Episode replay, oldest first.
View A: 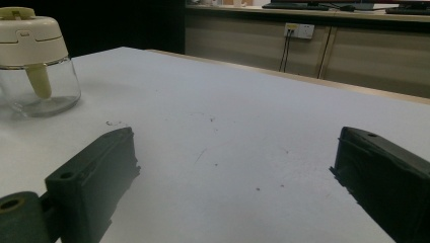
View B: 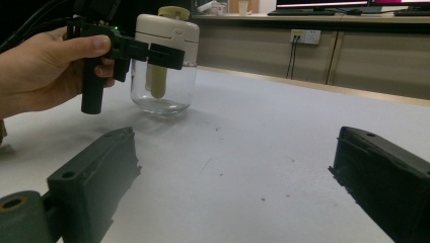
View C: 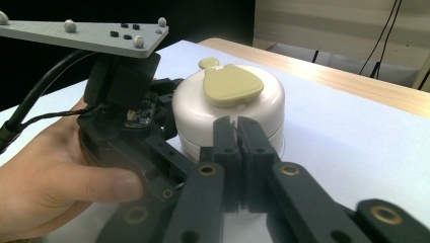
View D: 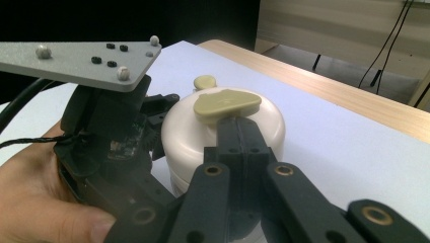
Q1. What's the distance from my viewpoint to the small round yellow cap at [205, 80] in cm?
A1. 17.6

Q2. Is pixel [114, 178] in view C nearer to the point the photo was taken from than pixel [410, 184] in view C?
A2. yes

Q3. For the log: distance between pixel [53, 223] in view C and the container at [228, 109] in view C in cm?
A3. 14.8

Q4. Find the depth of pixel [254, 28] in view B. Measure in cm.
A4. 147.5

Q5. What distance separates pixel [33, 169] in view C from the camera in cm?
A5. 13.5

